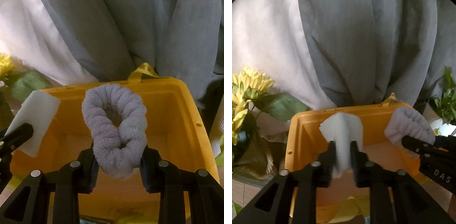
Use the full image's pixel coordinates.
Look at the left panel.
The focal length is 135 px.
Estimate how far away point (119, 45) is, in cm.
21.5
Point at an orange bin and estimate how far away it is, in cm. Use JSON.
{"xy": [182, 127], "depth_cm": 16.7}
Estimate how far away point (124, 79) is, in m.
0.26
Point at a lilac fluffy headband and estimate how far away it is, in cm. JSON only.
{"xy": [114, 127], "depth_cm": 9.8}
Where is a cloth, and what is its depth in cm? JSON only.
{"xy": [38, 118], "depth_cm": 14.1}
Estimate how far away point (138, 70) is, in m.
0.19
